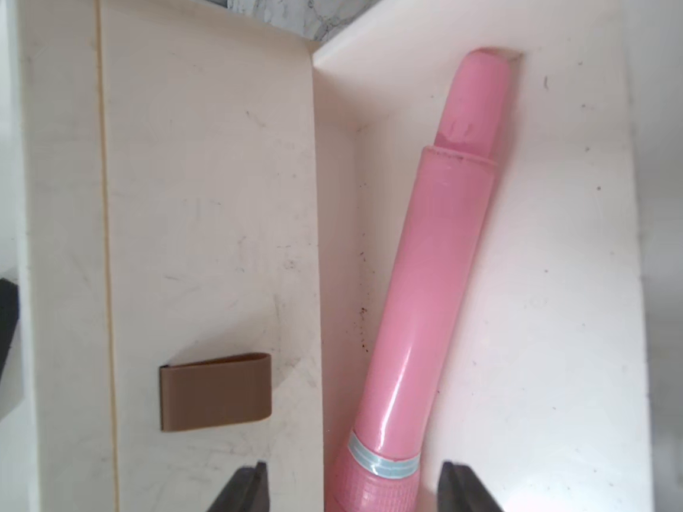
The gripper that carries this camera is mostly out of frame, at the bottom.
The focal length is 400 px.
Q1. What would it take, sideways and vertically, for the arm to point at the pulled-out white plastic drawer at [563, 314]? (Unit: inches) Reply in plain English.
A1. 3.5 inches right and 0.0 inches up in the gripper frame.

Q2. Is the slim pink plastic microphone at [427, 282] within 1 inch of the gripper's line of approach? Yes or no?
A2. no

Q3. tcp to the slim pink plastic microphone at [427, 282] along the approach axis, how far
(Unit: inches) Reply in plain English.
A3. The slim pink plastic microphone at [427, 282]: 3.6 inches.

